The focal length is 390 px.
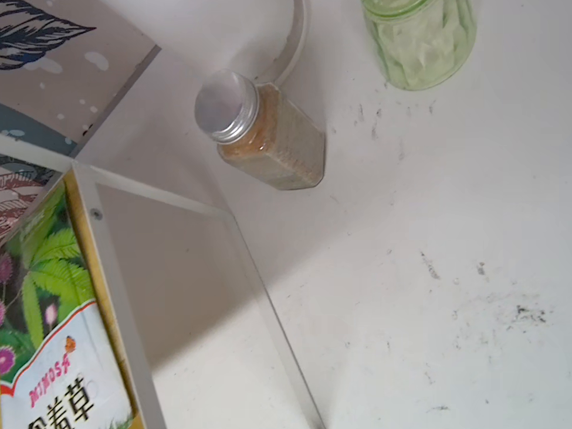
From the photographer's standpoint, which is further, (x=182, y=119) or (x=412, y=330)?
(x=182, y=119)

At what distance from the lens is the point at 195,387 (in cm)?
36.4

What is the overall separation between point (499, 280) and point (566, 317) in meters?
0.042

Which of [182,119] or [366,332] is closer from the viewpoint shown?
[366,332]

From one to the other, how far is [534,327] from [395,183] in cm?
13.1

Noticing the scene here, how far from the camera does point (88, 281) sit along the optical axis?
8.36 inches

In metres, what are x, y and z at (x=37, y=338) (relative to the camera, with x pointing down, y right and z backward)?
(0.067, -0.144, -0.220)

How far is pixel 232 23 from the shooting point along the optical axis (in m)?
0.310

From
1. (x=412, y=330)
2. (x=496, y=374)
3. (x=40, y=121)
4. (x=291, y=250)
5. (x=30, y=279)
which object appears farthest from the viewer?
(x=40, y=121)

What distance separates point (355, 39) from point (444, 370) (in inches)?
10.22

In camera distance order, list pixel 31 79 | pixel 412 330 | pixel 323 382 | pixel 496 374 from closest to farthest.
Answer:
pixel 496 374 → pixel 412 330 → pixel 323 382 → pixel 31 79

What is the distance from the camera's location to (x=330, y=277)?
1.056 ft

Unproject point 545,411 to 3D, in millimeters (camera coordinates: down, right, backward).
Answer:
(114, 160, -238)

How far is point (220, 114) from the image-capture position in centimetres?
25.6

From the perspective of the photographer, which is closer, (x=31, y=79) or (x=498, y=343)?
(x=498, y=343)

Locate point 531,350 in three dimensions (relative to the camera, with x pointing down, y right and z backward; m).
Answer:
(0.082, 0.156, -0.248)

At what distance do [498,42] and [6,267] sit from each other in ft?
1.202

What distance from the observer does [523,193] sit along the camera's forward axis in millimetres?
269

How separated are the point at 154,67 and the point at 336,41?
0.756 feet

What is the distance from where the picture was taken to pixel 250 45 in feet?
1.088

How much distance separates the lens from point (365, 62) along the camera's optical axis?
0.345 meters

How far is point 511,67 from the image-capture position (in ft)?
0.949

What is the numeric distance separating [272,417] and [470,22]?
31.9cm
